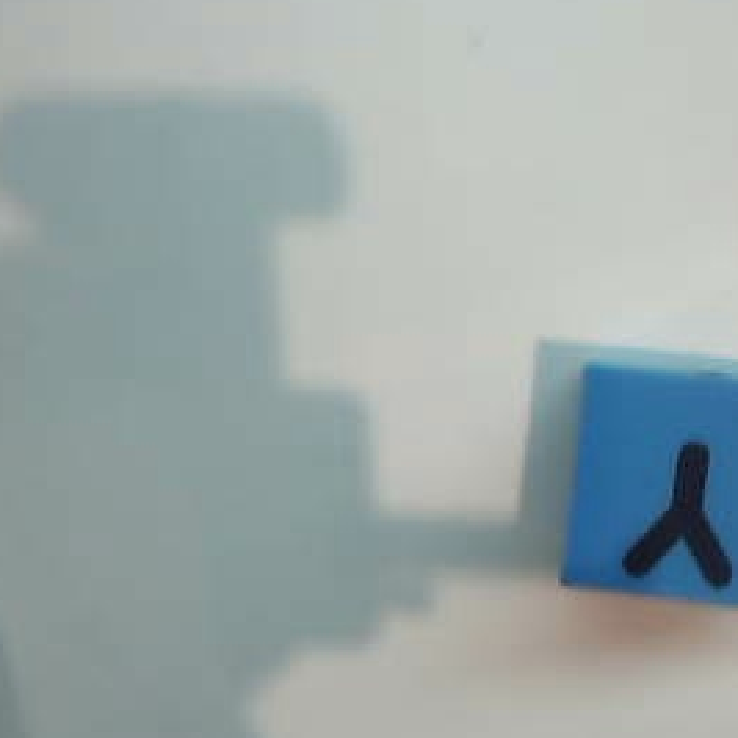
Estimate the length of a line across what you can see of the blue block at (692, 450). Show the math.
True size ≈ 5.2 cm
Edge pixels: (674, 596), (704, 360)
Size in the image = √((704 - 674)² + (596 - 360)²) = 238 px
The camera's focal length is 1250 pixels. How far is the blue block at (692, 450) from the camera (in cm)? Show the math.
Depth = focal length · true size / size in the image = 1250 · 5.2 / 238 = 27.3 cm
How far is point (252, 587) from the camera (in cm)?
33.8
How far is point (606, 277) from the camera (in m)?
0.319
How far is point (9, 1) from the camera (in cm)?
33.2
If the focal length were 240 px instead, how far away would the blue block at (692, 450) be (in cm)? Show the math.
Depth = focal length · true size / size in the image = 240 · 5.2 / 238 = 5.2 cm
